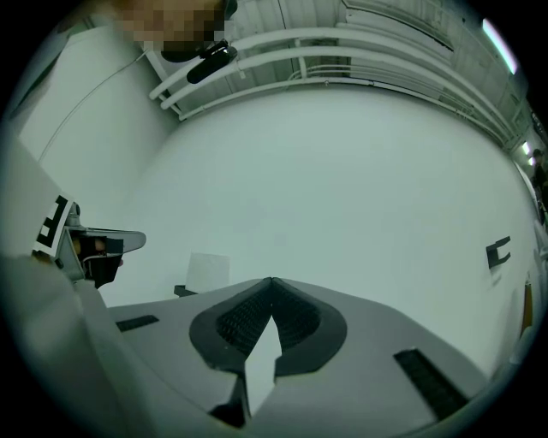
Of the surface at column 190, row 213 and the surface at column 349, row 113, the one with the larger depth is the surface at column 349, row 113.
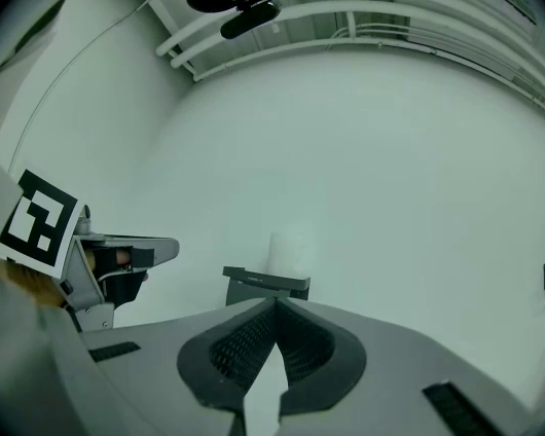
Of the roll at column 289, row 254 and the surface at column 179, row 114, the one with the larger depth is the surface at column 179, row 114.
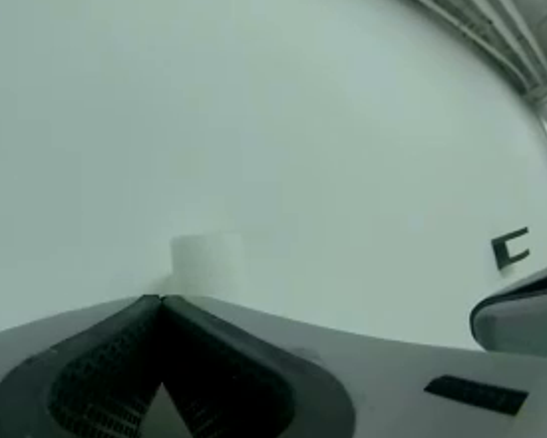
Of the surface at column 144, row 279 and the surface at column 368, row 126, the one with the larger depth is the surface at column 368, row 126.
